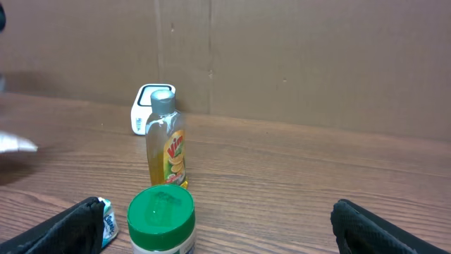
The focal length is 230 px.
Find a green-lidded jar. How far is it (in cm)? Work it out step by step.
Position in the image: (160, 214)
Edges: (127, 219), (194, 219)
Span in the image = 194 − 127 = 67 px
True span ≈ 6.2 cm
Depth = focal length × true span ÷ span in the image = 230 × 6.2 ÷ 67 = 21.3 cm
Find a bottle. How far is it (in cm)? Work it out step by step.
Position in the image: (165, 124)
Edges: (146, 140), (184, 138)
Span in the image = √((184 − 146)² + (140 − 138)²) = 38 px
True span ≈ 5.1 cm
Depth = focal length × true span ÷ span in the image = 230 × 5.1 ÷ 38 = 30.9 cm
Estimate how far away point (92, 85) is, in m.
0.72
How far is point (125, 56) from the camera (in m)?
0.65
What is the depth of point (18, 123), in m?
0.56
